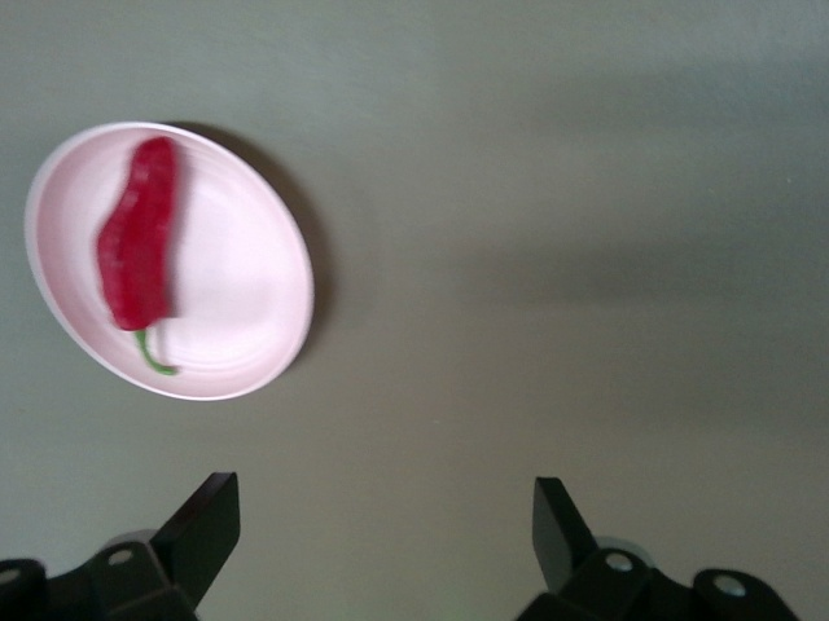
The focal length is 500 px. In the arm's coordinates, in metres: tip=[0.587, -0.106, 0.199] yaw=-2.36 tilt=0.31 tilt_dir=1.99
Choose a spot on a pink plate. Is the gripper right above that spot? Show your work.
Pink plate: at (235, 333)
Where the gripper would land: (434, 298)
Error right in the image ≈ -0.148 m
Error up in the image ≈ -0.027 m
Image right, in the arm's axes = (cos(yaw), sin(yaw)) = (cos(-2.36), sin(-2.36)) = (-0.710, -0.704)
Image up, in the arm's axes = (-sin(yaw), cos(yaw)) = (0.704, -0.710)
Move = error right × image right + error up × image up = -0.148 × (-0.710, -0.704) + (-0.027) × (0.704, -0.710) = (0.086, 0.123) m
New position = tip + move = (0.587, -0.106) + (0.086, 0.123) = (0.673, 0.017) m
Distance to move = √(0.086² + 0.123²) = 0.150 m
Lined up (within 0.02 m)? 0.150 ≥ 0.02, so no
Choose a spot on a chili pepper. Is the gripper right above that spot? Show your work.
Chili pepper: at (134, 236)
Where the gripper would land: (434, 298)
Error right in the image ≈ -0.193 m
Error up in the image ≈ 0.052 m
Image right, in the arm's axes = (cos(yaw), sin(yaw)) = (cos(-2.36), sin(-2.36)) = (-0.710, -0.704)
Image up, in the arm's axes = (-sin(yaw), cos(yaw)) = (0.704, -0.710)
Move = error right × image right + error up × image up = -0.193 × (-0.710, -0.704) + 0.052 × (0.704, -0.710) = (0.174, 0.099) m
New position = tip + move = (0.587, -0.106) + (0.174, 0.099) = (0.761, -0.007) m
Distance to move = √(0.174² + 0.099²) = 0.200 m
Lined up (within 0.02 m)? 0.200 ≥ 0.02, so no
